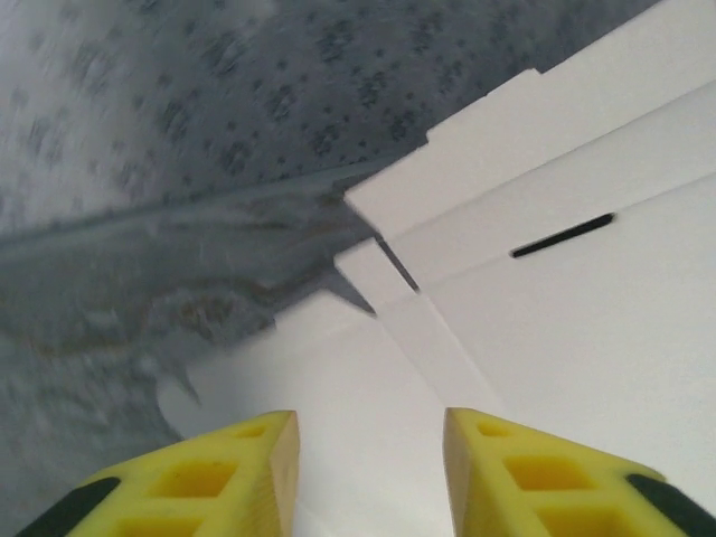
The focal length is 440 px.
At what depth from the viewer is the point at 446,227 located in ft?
0.576

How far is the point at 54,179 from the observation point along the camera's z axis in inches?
17.05

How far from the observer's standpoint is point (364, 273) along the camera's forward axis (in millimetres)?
199

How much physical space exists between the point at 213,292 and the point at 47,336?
0.151 meters

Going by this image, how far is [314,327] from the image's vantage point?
0.221m

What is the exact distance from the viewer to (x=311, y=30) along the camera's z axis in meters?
0.436

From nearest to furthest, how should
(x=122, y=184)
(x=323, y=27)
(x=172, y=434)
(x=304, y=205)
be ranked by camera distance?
1. (x=172, y=434)
2. (x=323, y=27)
3. (x=122, y=184)
4. (x=304, y=205)

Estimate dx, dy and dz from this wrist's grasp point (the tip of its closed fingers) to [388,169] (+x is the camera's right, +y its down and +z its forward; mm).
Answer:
(8, -72, 72)

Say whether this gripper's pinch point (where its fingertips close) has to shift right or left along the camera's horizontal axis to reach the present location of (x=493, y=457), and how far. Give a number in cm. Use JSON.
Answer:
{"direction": "right", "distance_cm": 1.9}

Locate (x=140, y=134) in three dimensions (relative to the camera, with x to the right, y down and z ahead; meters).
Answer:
(-0.224, -0.135, 0.438)

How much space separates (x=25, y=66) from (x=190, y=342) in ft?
0.872

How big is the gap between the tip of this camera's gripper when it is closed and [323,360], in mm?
141

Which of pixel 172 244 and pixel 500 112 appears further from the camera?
pixel 172 244

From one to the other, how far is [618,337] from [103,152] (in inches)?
18.45

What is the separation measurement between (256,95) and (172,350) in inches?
10.82

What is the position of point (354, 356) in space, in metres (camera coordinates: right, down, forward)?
(-0.005, 0.045, 0.228)

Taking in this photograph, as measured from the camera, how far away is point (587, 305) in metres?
0.180

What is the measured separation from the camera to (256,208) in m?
0.525

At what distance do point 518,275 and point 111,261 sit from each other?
427 millimetres

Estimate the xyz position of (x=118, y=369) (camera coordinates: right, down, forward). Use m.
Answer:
(-0.222, 0.091, 0.394)

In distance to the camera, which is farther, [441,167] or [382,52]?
[382,52]

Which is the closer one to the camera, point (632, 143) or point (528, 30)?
point (632, 143)

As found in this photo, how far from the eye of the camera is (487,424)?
82mm

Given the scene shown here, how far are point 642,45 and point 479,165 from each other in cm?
5.7

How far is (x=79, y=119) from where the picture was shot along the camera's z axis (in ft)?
1.312

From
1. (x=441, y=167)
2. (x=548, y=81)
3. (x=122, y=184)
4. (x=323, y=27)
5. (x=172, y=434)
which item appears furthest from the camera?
(x=122, y=184)

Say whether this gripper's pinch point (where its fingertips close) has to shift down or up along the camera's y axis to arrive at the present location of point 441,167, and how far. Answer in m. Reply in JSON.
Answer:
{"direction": "up", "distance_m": 0.072}
